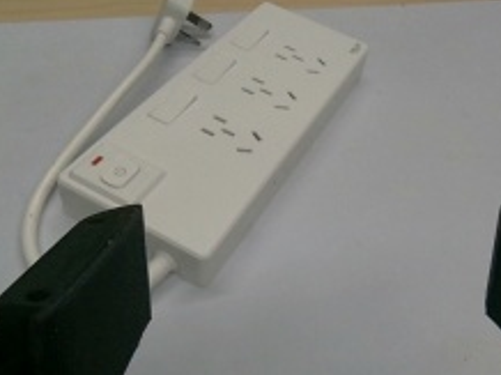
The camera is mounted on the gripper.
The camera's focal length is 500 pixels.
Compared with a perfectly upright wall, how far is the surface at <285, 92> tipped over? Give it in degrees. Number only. 89
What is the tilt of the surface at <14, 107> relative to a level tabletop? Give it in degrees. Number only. 0
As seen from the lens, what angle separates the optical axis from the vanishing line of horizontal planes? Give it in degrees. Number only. 48
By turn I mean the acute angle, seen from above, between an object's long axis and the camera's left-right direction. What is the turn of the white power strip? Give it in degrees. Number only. 60
